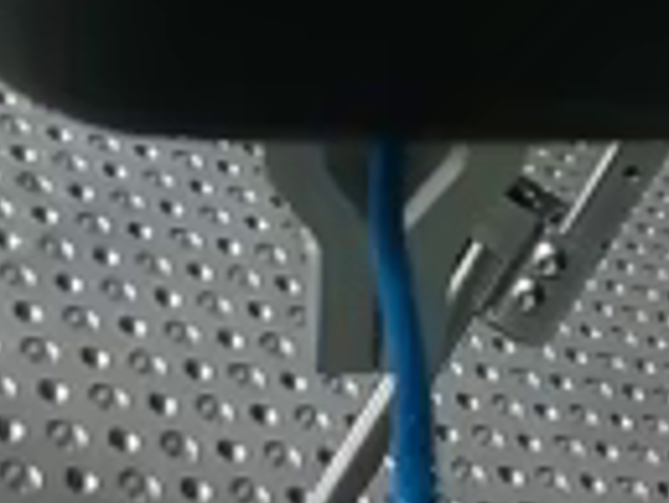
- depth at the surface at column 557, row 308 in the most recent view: 9.8 inches
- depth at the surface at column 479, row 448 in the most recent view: 16.5 inches
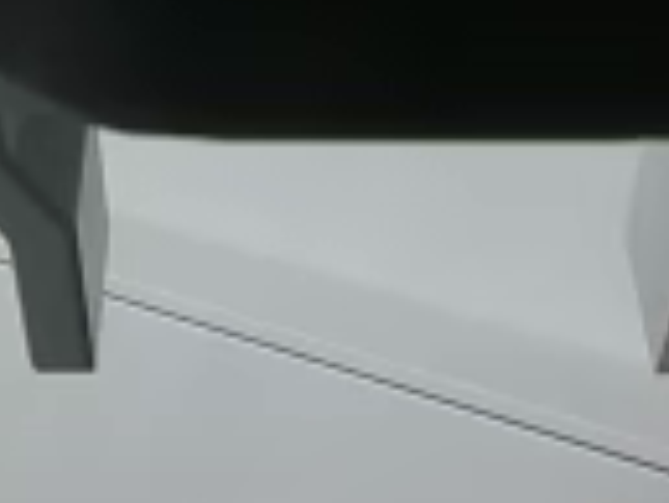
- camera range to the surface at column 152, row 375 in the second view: 59.8 inches
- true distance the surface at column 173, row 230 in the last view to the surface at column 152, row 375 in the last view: 11.4 inches
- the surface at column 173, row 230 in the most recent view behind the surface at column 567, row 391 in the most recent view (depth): 11.6 inches
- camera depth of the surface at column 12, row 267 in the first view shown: 15.4 inches
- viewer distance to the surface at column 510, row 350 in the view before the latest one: 18.7 inches
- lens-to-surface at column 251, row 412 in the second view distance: 58.6 inches
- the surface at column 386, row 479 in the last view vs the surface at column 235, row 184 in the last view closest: the surface at column 386, row 479 in the last view
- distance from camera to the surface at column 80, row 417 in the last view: 61.2 inches
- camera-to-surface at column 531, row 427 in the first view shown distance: 17.3 inches
